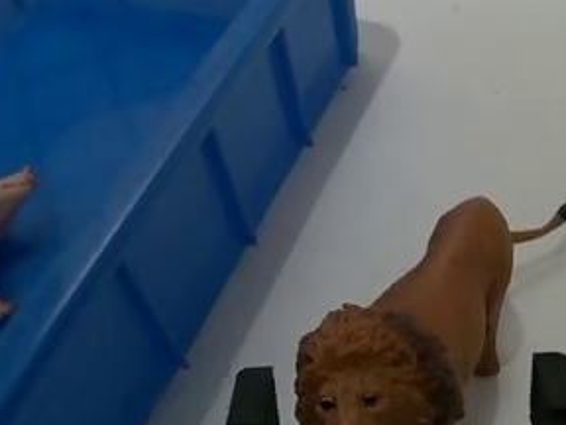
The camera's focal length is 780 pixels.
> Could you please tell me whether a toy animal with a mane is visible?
Yes, it is.
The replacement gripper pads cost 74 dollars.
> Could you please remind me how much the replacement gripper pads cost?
74 dollars
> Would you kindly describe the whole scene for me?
A brown toy lion stands on a white surface, facing the camera, between two dark gripper fingers at the bottom edge. To its left is a large blue plastic container with ribbed sides. Part of a pinkish object is visible inside the container at the left edge.
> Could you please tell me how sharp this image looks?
Somewhat soft and slightly blurry
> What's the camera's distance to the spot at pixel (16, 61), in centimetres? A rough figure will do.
34
